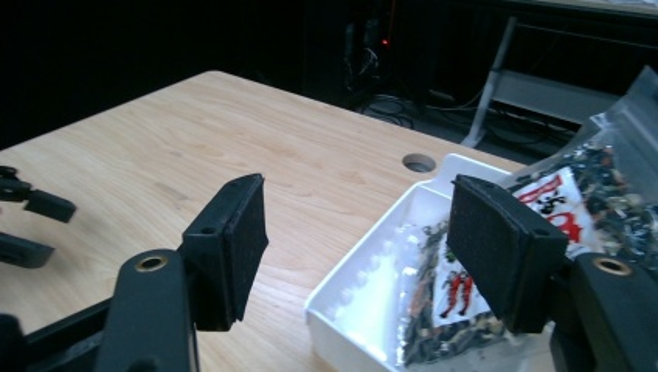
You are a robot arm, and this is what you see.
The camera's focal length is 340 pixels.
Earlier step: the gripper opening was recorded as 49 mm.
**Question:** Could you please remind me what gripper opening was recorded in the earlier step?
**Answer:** It was 49 mm.

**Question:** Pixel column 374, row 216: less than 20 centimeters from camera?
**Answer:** No

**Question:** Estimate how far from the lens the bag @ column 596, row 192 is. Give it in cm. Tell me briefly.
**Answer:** I'd say 21.1 centimeters.

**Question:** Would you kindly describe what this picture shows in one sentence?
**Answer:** A black robotic gripper is over a light wooden table, near a white open container with clear packets of dark, dried-looking contents in and above it.

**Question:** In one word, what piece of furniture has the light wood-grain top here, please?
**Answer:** Table

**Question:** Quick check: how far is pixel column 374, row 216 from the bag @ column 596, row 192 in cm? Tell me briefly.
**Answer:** 23.4 centimeters or so.

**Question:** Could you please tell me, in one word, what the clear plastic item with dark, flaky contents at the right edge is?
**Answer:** Bag

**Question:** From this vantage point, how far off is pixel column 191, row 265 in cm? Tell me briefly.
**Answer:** The camera is 7.0 centimeters from pixel column 191, row 265.

